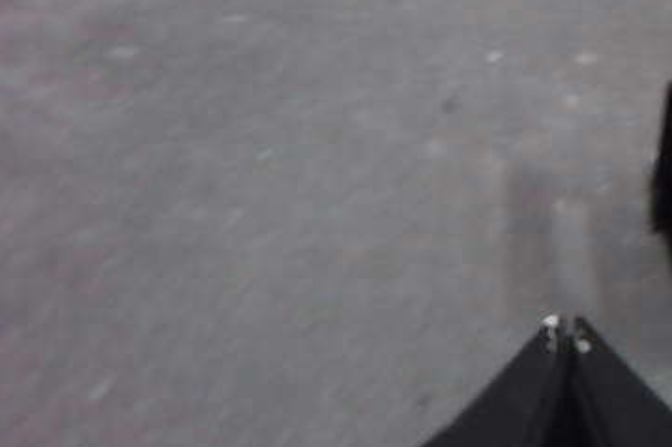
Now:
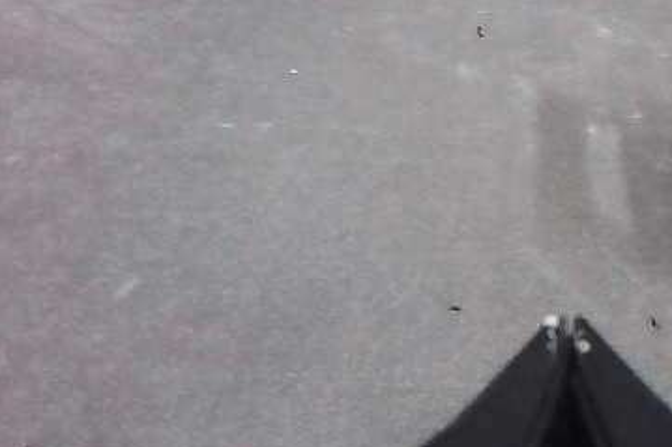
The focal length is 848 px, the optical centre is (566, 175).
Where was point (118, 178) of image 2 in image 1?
[90, 275]
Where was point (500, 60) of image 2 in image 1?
[470, 135]
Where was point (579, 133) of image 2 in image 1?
[547, 209]
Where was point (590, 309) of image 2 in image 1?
hidden
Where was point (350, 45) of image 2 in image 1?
[322, 125]
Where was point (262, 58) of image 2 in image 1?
[235, 142]
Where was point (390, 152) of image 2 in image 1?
[361, 236]
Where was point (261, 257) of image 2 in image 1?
[231, 354]
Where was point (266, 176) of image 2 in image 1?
[237, 267]
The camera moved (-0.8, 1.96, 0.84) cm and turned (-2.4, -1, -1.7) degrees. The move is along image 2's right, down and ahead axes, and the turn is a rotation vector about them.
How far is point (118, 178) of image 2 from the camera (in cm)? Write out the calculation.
Same point in image 1: (90, 275)
Lens distortion: small
With the camera's turn undone = (90, 275) rotated by (2.4, 1, 1.7) degrees = (109, 225)
Parallax in y = 225 − 178 = 47 px
Pixels from centre = 225 − 175 = 50 px
Depth = (focal length × move down − pixels from centre × move ahead) / parallax = (848 × 1.96 − 50 × 0.84) / 47 = (1662.08 − 42) / 47 = 1620.08 / 47 = 34.5 cm
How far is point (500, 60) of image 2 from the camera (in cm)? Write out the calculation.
Same point in image 1: (470, 135)
Lens distortion: small
With the camera's turn undone = (470, 135) rotated by (2.4, 1, 1.7) degrees = (486, 97)
Parallax in y = 97 − 60 = 37 px
Pixels from centre = 97 − 175 = -78 px
Depth = (focal length × move down − pixels from centre × move ahead) / parallax = (848 × 1.96 − (-78) × 0.84) / 37 = (1662.08 − (-65.52)) / 37 = 1727.6 / 37 = 46.7 cm
